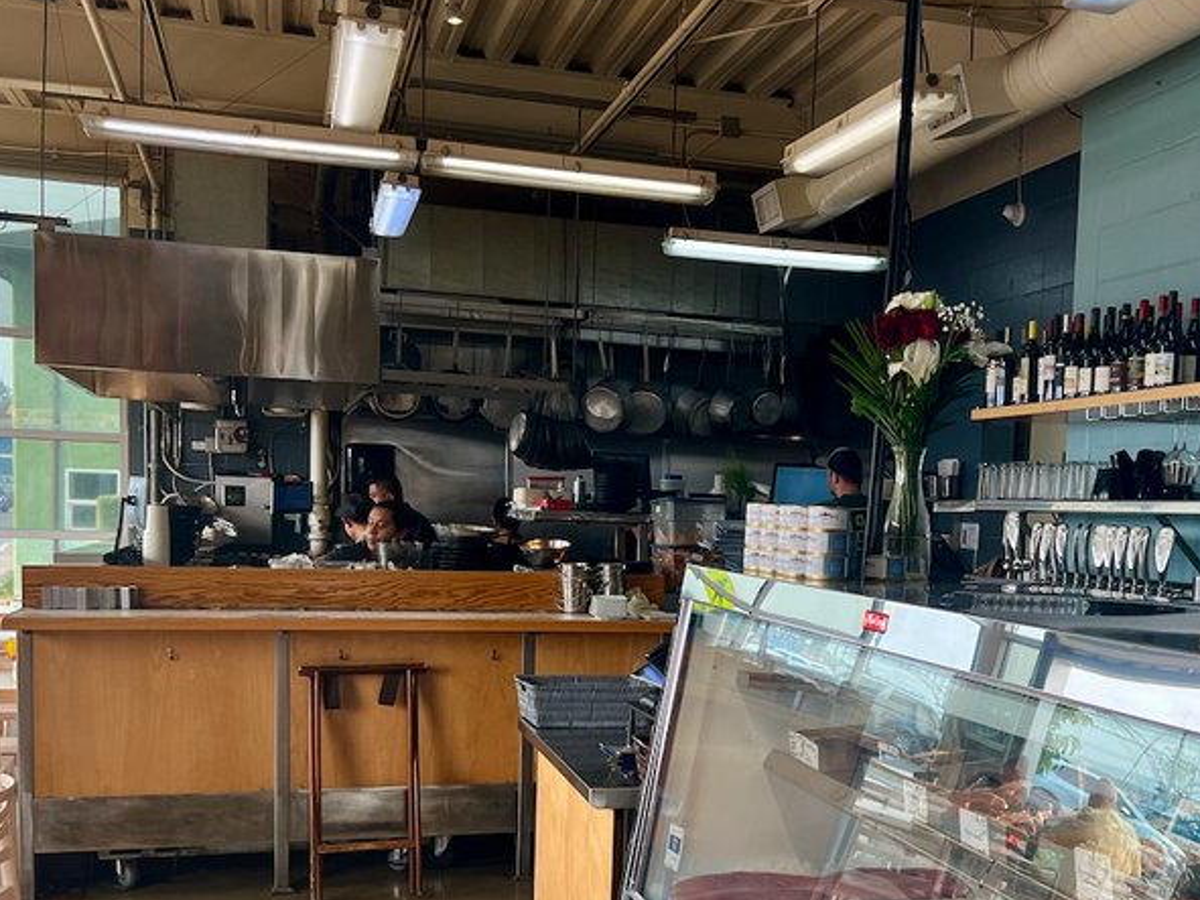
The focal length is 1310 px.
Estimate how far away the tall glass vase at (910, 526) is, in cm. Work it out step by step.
Opposite edges: (907, 450), (907, 590)
True size ≈ 29.4 cm
Apparent size = 590 - 450 = 140 px
Distance = focal length · true size / apparent size = 1310 · 29.4 / 140 = 275.1 cm
